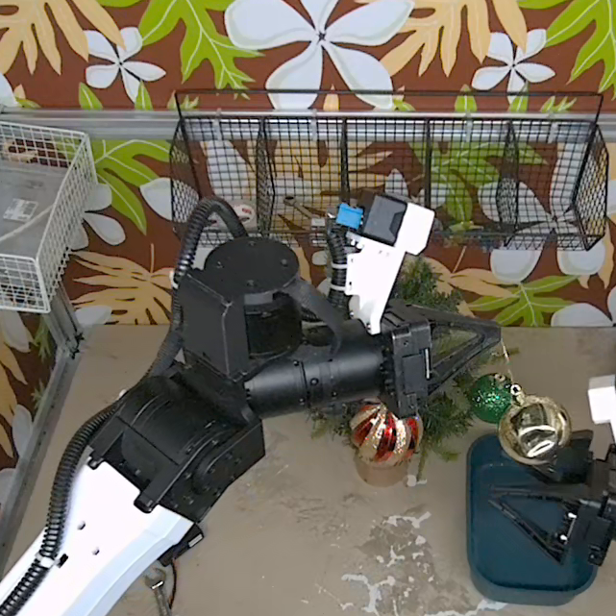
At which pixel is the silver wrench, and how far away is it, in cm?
(155, 579), 94.1 cm
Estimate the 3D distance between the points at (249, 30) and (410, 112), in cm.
22.9
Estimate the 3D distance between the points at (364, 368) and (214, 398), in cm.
10.2
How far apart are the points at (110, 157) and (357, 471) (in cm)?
57.8
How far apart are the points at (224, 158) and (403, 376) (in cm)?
64.4
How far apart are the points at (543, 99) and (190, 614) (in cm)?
83.0
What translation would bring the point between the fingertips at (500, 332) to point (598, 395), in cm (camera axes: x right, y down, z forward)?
7.9, 4.7, 1.8
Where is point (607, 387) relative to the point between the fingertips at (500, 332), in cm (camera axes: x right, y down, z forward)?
8.5, 4.1, 1.4
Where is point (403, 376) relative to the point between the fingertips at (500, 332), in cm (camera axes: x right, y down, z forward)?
-7.5, 3.5, -6.1
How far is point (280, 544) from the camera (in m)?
0.99
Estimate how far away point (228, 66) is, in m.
0.91
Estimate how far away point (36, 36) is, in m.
0.88
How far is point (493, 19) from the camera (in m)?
0.86
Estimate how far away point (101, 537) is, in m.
0.41
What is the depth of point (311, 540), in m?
0.98
